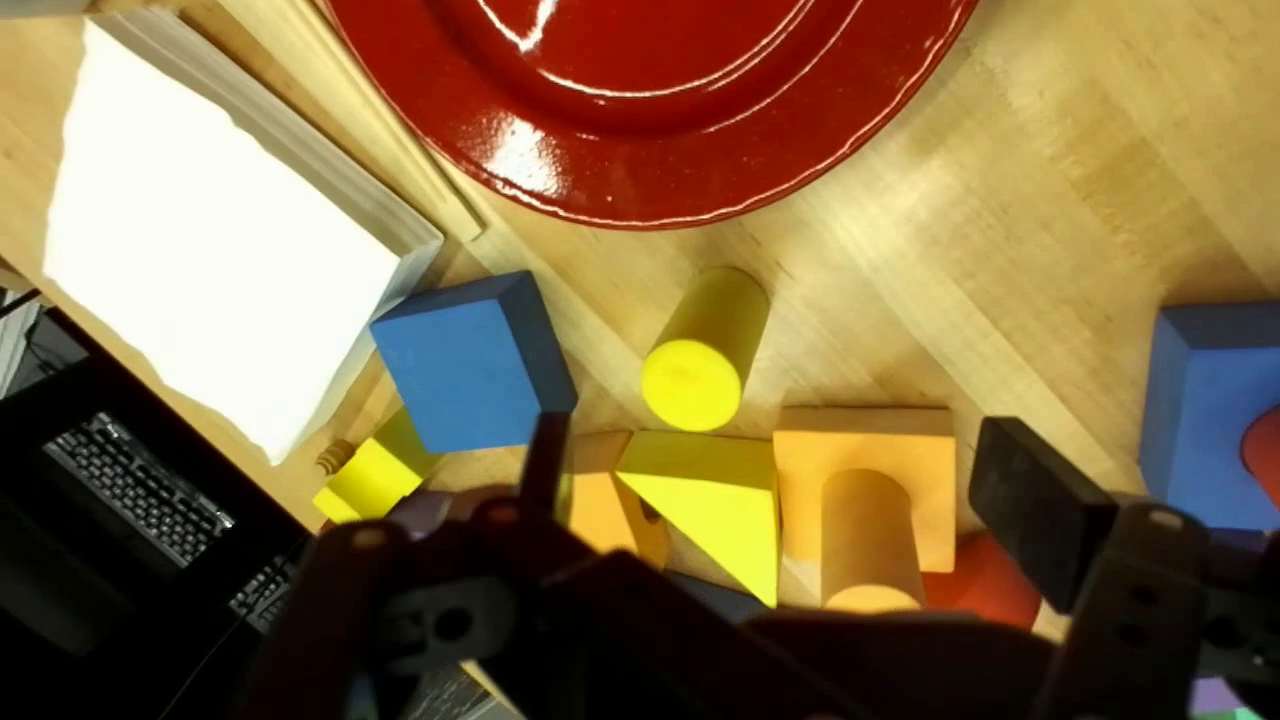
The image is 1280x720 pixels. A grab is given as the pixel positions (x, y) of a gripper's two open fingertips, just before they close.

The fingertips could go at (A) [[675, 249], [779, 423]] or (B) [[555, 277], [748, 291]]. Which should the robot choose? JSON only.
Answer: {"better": "A", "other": "slips"}

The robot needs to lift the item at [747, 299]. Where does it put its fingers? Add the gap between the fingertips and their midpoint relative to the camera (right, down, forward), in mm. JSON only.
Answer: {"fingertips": [[638, 318], [775, 382]], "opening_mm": 60, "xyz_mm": [26, -4, 291]}

